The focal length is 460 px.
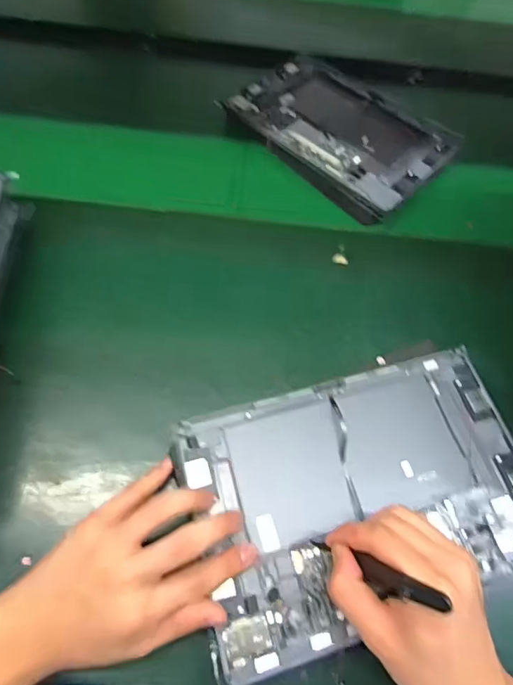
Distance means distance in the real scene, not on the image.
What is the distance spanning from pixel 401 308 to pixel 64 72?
0.904 metres

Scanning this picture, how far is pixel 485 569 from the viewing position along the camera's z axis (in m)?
0.344

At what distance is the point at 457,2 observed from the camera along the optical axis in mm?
935

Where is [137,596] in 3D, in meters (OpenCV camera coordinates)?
(-0.068, 0.144, 0.285)

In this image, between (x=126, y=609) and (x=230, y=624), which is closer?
(x=126, y=609)

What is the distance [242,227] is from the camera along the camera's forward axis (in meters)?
0.484

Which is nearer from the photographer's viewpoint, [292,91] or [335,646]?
[335,646]

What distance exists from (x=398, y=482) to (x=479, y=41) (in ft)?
3.173

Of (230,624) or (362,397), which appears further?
(362,397)

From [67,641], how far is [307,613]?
5.78 inches

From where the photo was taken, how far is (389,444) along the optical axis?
0.378 meters

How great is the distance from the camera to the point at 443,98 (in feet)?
2.151

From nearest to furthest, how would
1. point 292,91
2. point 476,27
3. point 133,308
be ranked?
point 133,308 → point 292,91 → point 476,27

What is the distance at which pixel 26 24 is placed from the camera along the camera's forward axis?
82.5cm

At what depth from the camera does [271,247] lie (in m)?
0.482

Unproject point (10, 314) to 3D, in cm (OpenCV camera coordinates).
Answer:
(-21.2, -2.7, 39.8)

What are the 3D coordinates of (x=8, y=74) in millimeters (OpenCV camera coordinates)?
(-487, -529, 856)

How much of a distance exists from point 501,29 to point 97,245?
96.8 centimetres

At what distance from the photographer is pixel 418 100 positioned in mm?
664

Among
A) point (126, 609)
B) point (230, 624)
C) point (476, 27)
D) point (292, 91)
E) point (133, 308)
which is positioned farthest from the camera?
point (476, 27)

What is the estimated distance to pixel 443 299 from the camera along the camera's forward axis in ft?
1.489

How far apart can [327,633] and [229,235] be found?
1.146ft

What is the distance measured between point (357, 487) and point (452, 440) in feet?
0.293
